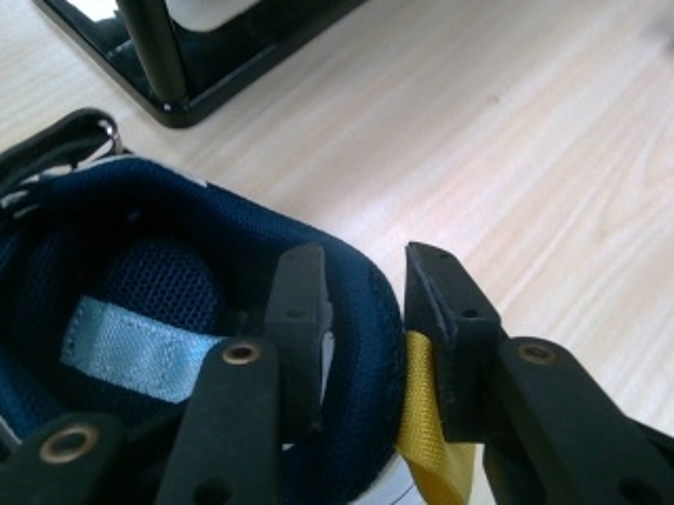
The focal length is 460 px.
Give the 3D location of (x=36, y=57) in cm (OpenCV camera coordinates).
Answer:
(-14.3, -9.3, 21.1)

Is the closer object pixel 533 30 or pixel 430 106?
pixel 430 106

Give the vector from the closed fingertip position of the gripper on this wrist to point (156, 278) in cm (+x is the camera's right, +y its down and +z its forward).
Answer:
(-6.3, 0.1, 3.1)

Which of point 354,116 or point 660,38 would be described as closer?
point 354,116

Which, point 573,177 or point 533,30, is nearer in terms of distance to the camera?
point 573,177

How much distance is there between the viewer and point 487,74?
0.235 meters

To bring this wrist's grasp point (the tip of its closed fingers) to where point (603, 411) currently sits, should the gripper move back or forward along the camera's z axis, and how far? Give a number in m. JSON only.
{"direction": "back", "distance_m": 0.055}

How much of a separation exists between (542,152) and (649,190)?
53 mm

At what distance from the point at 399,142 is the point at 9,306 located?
166 mm

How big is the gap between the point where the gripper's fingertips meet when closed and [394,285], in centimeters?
8.0

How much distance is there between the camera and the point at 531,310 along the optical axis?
0.633 feet

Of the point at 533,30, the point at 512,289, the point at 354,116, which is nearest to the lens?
the point at 512,289

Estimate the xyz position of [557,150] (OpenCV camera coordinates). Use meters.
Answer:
(0.106, -0.049, 0.223)

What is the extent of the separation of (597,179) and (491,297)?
0.083 metres

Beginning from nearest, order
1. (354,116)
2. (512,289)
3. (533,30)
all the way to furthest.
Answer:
(512,289) → (354,116) → (533,30)

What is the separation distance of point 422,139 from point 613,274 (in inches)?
4.06

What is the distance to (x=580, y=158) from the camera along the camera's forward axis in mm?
223

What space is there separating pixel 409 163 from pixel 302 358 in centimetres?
15.7

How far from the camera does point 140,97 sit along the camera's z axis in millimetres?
201

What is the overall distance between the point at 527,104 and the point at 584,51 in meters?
0.052

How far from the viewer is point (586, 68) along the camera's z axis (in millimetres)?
243

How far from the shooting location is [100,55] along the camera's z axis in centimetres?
20.4

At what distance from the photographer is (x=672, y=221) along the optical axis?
0.706 feet

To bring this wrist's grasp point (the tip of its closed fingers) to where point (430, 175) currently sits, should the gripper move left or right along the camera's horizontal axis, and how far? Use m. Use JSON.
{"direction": "right", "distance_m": 0.037}

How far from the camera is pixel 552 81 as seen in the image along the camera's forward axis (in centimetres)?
23.8

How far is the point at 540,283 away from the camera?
19.8 centimetres

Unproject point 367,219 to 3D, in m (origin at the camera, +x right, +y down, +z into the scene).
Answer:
(0.013, -0.014, 0.200)
